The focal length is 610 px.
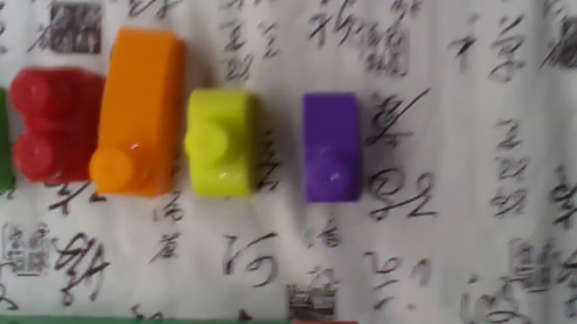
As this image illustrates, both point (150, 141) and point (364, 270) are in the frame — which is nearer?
point (150, 141)

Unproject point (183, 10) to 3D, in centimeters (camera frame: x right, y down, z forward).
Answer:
(-6.1, -8.9, 36.8)

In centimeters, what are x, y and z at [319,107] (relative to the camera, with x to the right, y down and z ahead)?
(1.7, -3.0, 34.1)

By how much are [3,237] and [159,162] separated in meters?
0.11

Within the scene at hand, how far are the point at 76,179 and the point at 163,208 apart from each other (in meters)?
0.05

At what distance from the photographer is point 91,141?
0.34 meters

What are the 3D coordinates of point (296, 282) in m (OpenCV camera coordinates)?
(0.005, 0.072, 0.363)

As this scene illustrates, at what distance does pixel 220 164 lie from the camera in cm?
32.0

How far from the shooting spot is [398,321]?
0.36 metres

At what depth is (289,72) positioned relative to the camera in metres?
0.36

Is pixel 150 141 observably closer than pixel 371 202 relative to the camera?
Yes

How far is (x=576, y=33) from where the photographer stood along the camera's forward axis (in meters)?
0.35

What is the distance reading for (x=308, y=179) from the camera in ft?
1.04

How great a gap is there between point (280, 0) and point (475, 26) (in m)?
0.12

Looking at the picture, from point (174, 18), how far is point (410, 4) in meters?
0.14

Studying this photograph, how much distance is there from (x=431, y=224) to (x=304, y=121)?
3.89 inches

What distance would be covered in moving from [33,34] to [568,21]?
1.024ft

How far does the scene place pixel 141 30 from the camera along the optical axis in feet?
1.15

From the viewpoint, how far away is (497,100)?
35.4 centimetres

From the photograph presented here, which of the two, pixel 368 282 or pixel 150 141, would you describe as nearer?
pixel 150 141

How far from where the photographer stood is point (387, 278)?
0.36m
